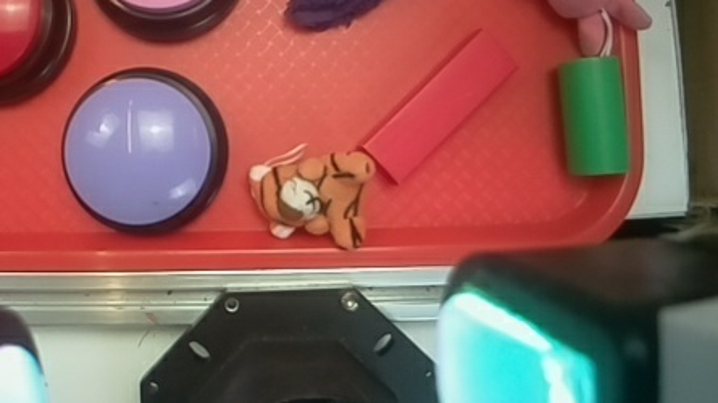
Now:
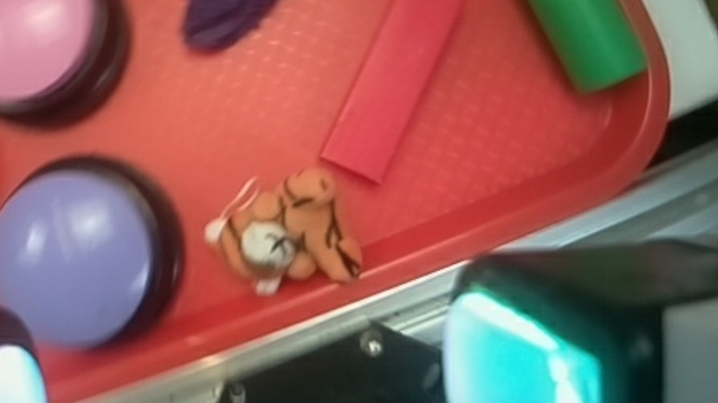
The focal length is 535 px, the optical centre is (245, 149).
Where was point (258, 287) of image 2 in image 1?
[275, 230]
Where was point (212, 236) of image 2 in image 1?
[255, 176]
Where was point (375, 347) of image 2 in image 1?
[352, 305]
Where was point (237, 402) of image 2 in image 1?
[230, 310]
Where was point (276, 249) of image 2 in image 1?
[309, 203]
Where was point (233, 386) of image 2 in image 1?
[229, 297]
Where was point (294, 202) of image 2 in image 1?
[336, 173]
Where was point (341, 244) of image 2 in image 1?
[354, 219]
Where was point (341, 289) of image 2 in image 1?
[339, 254]
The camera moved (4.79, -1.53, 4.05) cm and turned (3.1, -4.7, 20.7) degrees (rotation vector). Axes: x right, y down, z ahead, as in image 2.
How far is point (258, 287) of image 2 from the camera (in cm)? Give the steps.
Same point in image 1: (275, 230)
Lens distortion: small
With the camera's turn undone = (275, 230) rotated by (-3.1, 4.7, -20.7) degrees = (351, 236)
Parallax in x = 351 − 258 = 93 px
Pixels from centre = 351 − 245 = 106 px
Depth = (focal length × move right − pixels from centre × move ahead) ÷ parallax = (535 × 4.79 − 106 × 4.05) ÷ 93 = (2562.65 − 429.3) ÷ 93 = 2133.35 ÷ 93 = 22.9 cm
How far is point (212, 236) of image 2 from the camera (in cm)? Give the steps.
Same point in image 1: (255, 176)
Lens distortion: small
With the camera's turn undone = (255, 176) rotated by (-3.1, 4.7, -20.7) degrees = (312, 192)
Parallax in x = 312 − 212 = 100 px
Pixels from centre = 312 − 245 = 67 px
Depth = (focal length × move right − pixels from centre × move ahead) ÷ parallax = (535 × 4.79 − 67 × 4.05) ÷ 100 = (2562.65 − 271.35) ÷ 100 = 2291.3 ÷ 100 = 22.9 cm
